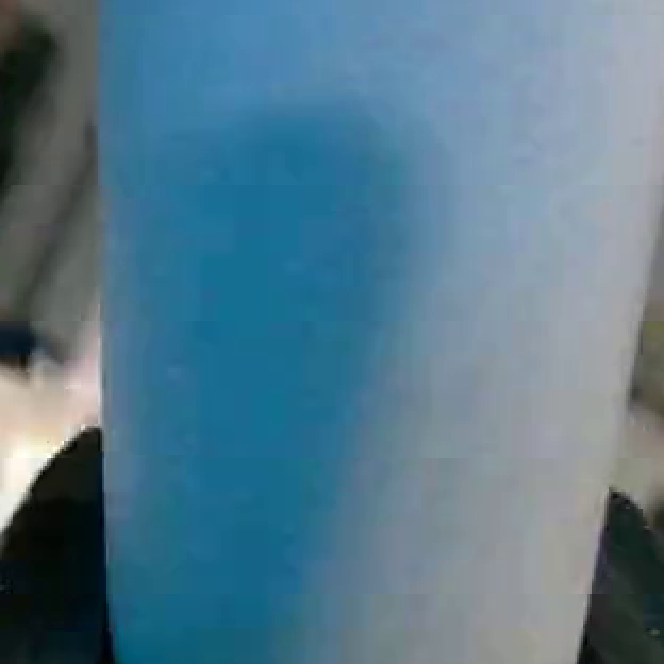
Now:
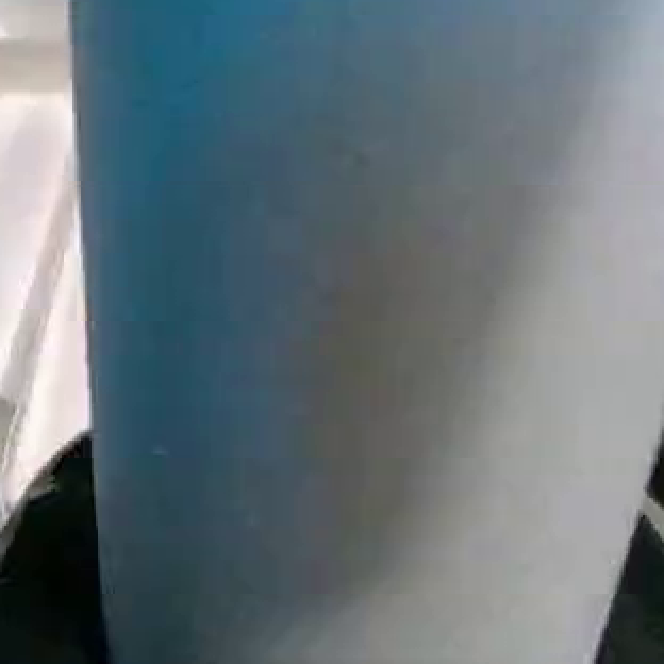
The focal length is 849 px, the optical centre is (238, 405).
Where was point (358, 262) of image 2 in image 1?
out of view
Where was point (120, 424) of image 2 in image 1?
on the gripper
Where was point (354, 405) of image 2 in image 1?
out of view
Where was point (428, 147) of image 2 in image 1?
out of view
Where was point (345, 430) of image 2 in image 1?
out of view
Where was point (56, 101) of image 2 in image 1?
out of view
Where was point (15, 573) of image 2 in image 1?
on the gripper
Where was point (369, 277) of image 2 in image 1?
out of view
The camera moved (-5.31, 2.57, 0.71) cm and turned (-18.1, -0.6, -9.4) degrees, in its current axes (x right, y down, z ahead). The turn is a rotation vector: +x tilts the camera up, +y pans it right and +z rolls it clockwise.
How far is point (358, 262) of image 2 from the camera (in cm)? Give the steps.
Same point in image 1: out of view, so can't triangulate
Estimated depth ≈ 5.1 cm
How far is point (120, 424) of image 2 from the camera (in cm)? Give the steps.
Same point in image 1: it moves with the camera, so can't triangulate
Estimated depth ≈ 6.4 cm
